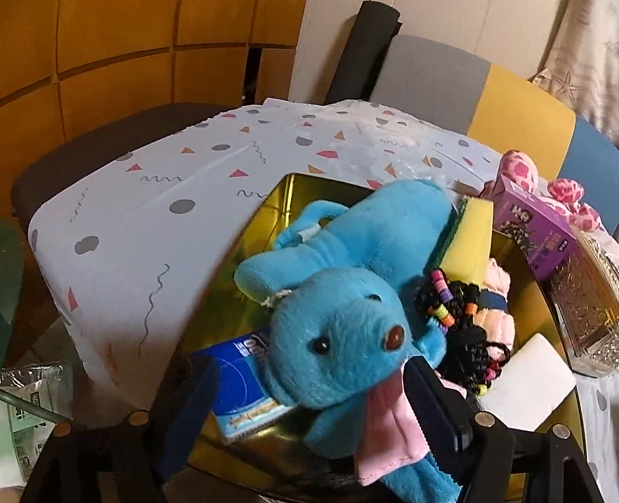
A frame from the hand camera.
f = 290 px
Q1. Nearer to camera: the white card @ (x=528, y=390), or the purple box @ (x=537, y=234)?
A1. the white card

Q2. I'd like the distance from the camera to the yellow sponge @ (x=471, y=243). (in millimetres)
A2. 190 mm

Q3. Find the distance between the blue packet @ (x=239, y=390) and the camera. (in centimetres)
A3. 13.8 cm

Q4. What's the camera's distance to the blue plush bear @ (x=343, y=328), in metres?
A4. 0.114 m

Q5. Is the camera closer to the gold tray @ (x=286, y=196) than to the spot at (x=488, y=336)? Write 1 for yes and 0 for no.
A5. 0

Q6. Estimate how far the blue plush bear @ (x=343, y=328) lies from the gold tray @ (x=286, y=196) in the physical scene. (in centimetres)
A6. 21.7 cm

